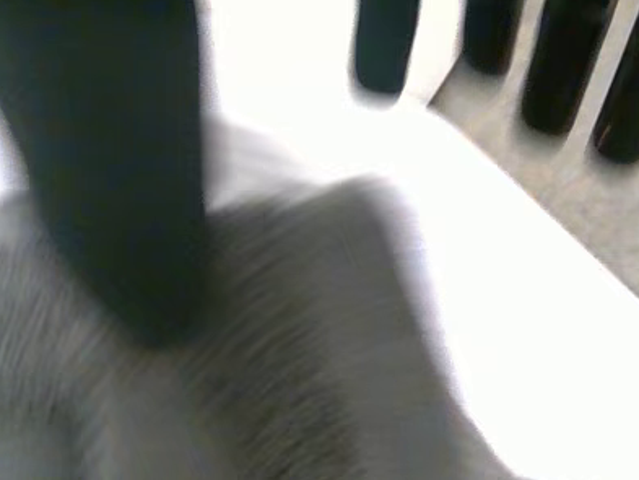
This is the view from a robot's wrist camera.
depth of the spot at (x=480, y=192)
(Unit: inches)
Answer: 28.1 inches.
depth of the spot at (x=444, y=12)
(Unit: inches)
Answer: 32.3 inches.
depth of the spot at (x=508, y=108)
(Unit: inches)
Answer: 32.1 inches.
depth of the spot at (x=631, y=217)
(Unit: inches)
Answer: 26.4 inches.
depth of the spot at (x=595, y=238)
(Unit: inches)
Answer: 27.6 inches.
depth of the spot at (x=418, y=90)
(Unit: inches)
Answer: 34.7 inches.
please estimate depth for the spot at (x=446, y=30)
(Unit: inches)
Answer: 32.9 inches.
What distance is there between the spot at (x=508, y=108) and the spot at (x=444, y=12) in inches?
Answer: 5.9 inches.
